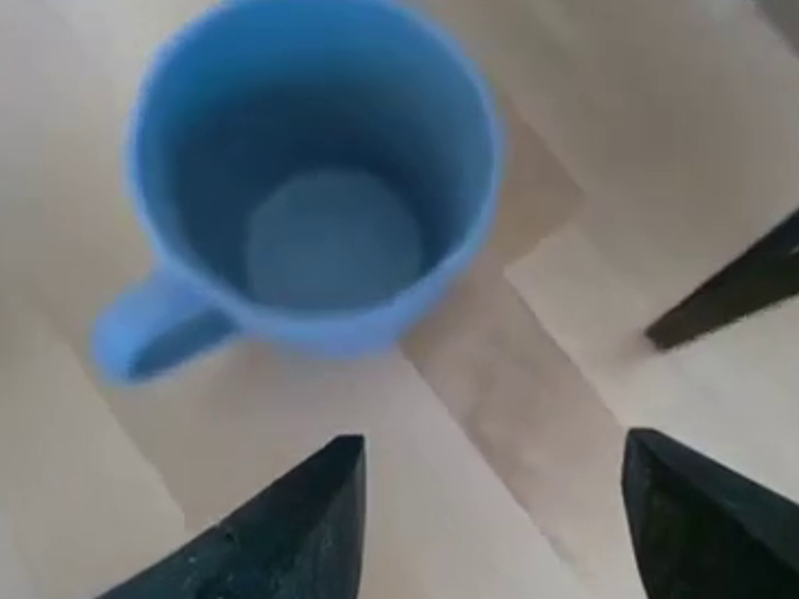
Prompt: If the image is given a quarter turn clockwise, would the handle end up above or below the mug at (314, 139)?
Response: above

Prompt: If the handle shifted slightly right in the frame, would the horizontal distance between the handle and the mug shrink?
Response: yes

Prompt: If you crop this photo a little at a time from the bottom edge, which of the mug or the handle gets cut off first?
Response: the handle

